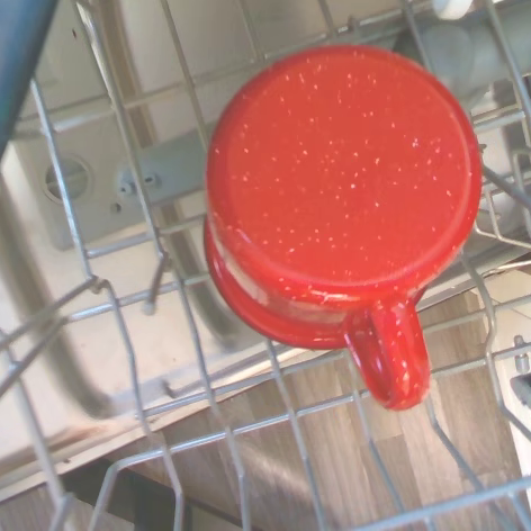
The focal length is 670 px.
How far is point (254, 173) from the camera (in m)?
0.197
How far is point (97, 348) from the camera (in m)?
0.539
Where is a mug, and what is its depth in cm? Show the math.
Location: (342, 182)
Edges: (206, 180), (460, 249)
Span in the image = √((460 - 206)² + (249 - 180)²) = 263 px
Physical span ≈ 7.5 cm
Depth = focal length × physical span / span in the image = 670 × 7.5 / 263 = 19.1 cm
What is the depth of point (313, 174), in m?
0.196
